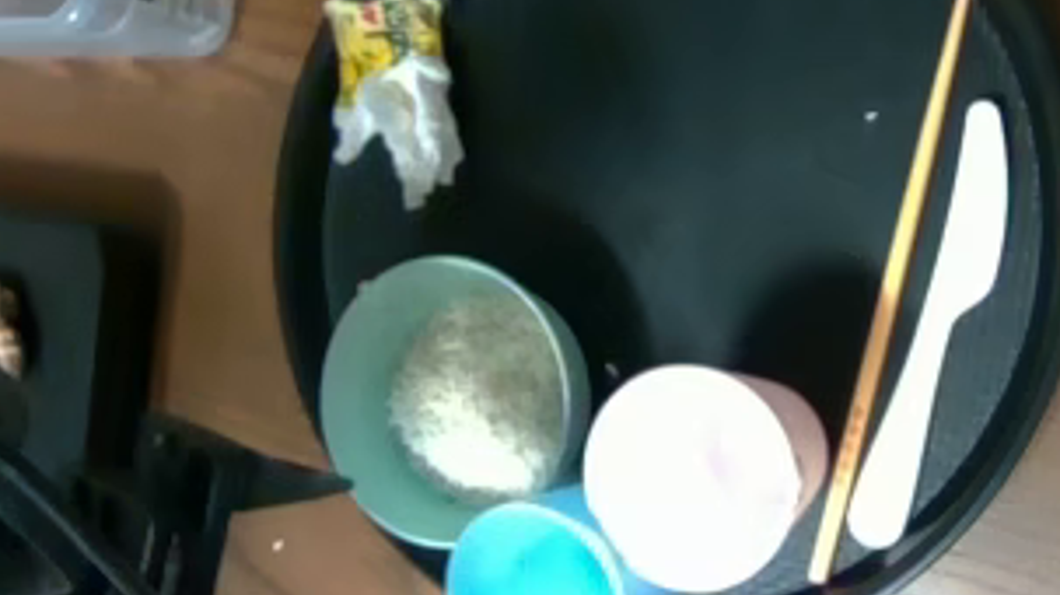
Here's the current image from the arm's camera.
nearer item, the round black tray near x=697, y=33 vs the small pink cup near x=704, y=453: the small pink cup
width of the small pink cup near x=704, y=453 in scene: 7.5 cm
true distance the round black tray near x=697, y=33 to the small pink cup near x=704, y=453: 18.8 cm
